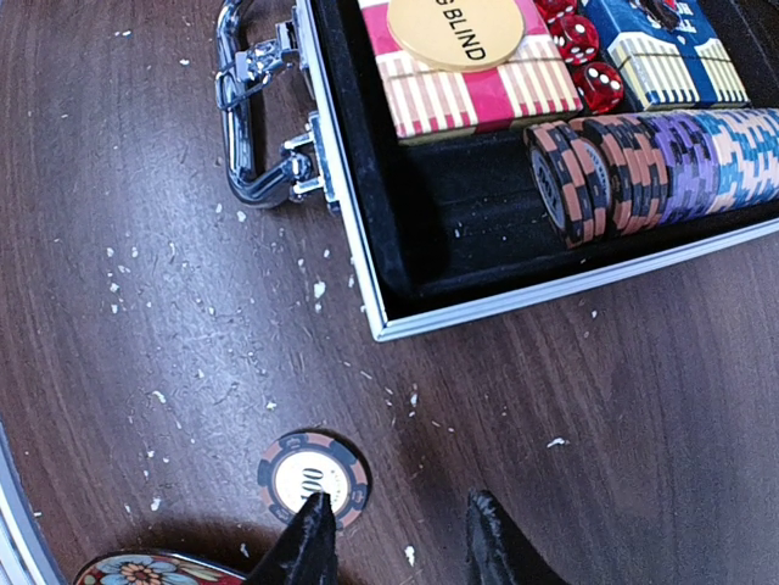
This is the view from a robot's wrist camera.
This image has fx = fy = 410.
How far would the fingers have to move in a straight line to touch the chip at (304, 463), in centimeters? 5.4 centimeters.
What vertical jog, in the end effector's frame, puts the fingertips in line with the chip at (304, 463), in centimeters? Down by 2.2 centimeters.
